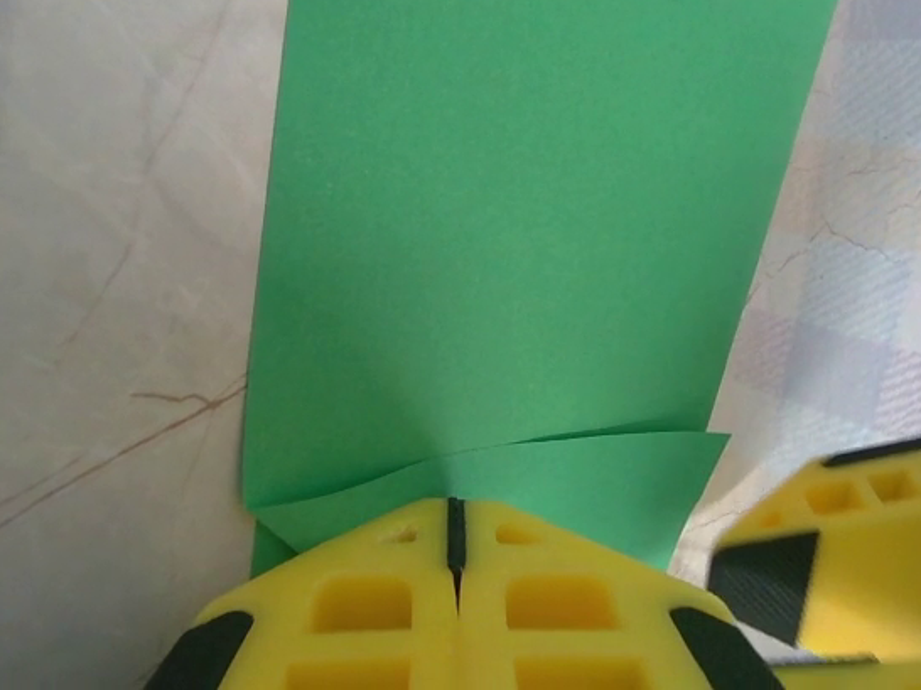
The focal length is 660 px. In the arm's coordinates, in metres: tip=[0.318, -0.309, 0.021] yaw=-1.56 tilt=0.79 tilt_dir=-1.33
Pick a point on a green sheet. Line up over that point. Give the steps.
Green sheet: at (547, 78)
Spot straight below the gripper: (442, 527)
Error right in the image ≈ 0.017 m
Error up in the image ≈ 0.061 m
Image right, in the arm's axes = (cos(yaw), sin(yaw)) = (cos(-1.56), sin(-1.56)) = (0.011, -1.000)
Image up, in the arm's axes = (-sin(yaw), cos(yaw)) = (1.000, 0.011)
Move = error right · image right + error up · image up = 0.017 · (0.011, -1.000) + 0.061 · (1.000, 0.011) = (0.061, -0.016) m
Goal = tip + move = (0.318, -0.309) + (0.061, -0.016) = (0.379, -0.325) m
Length of the move = √(0.061² + (-0.016)²) = 0.063 m
Lined up to begin with (within 0.02 m)? 0.063 ≥ 0.02, so no
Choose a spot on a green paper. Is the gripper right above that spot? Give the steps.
Green paper: at (624, 491)
Spot straight below the gripper: (442, 527)
Error right in the image ≈ 0.047 m
Error up in the image ≈ -0.017 m, ignoring height (the point only appears above the landing spot because of the viewpoint)
Image right, in the arm's axes = (cos(yaw), sin(yaw)) = (cos(-1.56), sin(-1.56)) = (0.011, -1.000)
Image up, in the arm's axes = (-sin(yaw), cos(yaw)) = (1.000, 0.011)
Move = error right · image right + error up · image up = 0.047 · (0.011, -1.000) + (-0.017) · (1.000, 0.011) = (-0.016, -0.047) m
Goal = tip + move = (0.318, -0.309) + (-0.016, -0.047) = (0.302, -0.356) m
Length of the move = √((-0.016)² + (-0.047)²) = 0.050 m
Lined up (within 0.02 m)? 0.050 ≥ 0.02, so no
